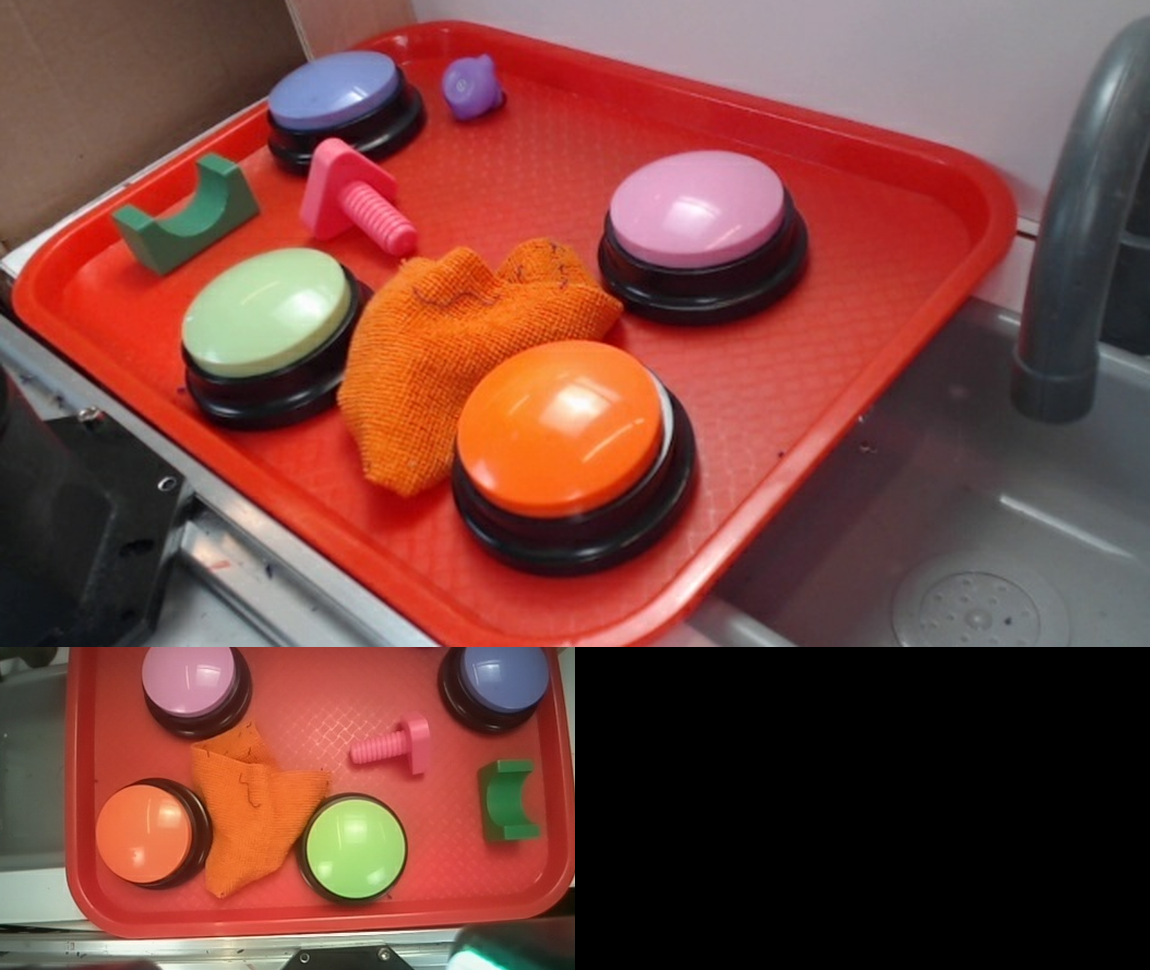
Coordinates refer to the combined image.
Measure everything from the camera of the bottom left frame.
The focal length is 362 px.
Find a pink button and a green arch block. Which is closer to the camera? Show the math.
Pink button: pixel (193, 674), depth ≈ 23.6 cm
Green arch block: pixel (508, 801), depth ≈ 27.3 cm
Compare the depths: 23.6 < 27.3
Closer to the camera: pink button
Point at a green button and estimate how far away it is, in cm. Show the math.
Location: (355, 847)
Edges: (306, 826), (402, 873)
Apparent size = √((402 − 306)² + (873 − 826)²) = 107 px
Physical size ≈ 7.4 cm
Depth = focal length × physical size ÷ apparent size = 362 × 7.4 ÷ 107 = 25.0 cm
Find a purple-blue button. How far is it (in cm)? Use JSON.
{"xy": [495, 672], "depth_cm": 25.5}
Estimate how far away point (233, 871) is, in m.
0.251
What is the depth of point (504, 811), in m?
0.272
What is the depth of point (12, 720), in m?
0.274
